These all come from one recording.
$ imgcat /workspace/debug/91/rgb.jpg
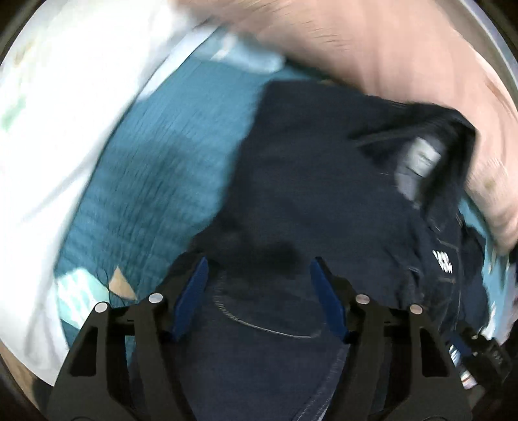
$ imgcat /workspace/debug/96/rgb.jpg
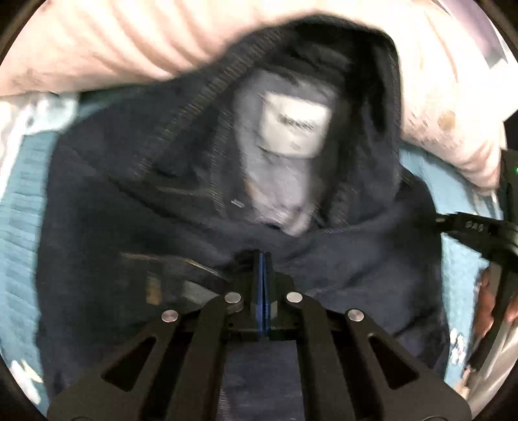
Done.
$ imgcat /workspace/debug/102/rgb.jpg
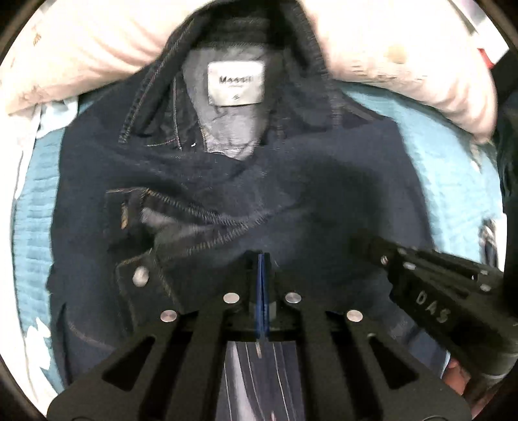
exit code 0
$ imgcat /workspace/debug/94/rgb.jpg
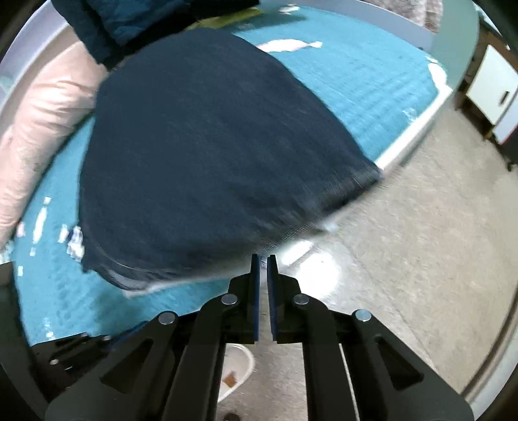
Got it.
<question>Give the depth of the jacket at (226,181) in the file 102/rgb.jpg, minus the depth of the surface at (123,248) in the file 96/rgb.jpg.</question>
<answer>3.9 centimeters</answer>
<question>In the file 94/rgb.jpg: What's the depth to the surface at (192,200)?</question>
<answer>around 15.7 centimeters</answer>
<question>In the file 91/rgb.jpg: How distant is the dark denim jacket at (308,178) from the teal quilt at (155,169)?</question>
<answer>around 14.1 centimeters</answer>
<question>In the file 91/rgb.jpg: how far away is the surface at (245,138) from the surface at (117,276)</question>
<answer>around 17.9 centimeters</answer>
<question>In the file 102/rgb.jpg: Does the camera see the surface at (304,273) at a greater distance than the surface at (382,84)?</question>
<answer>no</answer>
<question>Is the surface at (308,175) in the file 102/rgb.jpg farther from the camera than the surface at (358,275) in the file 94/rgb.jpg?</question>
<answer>no</answer>
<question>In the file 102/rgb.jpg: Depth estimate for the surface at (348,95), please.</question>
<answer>around 21.5 centimeters</answer>
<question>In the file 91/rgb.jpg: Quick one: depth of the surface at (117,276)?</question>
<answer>around 13.8 centimeters</answer>
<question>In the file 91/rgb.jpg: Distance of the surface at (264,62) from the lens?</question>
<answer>around 18.7 centimeters</answer>
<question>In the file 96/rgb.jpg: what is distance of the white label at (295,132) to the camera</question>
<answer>around 14.4 centimeters</answer>
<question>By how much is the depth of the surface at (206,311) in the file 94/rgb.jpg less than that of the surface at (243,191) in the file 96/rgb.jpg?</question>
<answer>8.4 centimeters</answer>
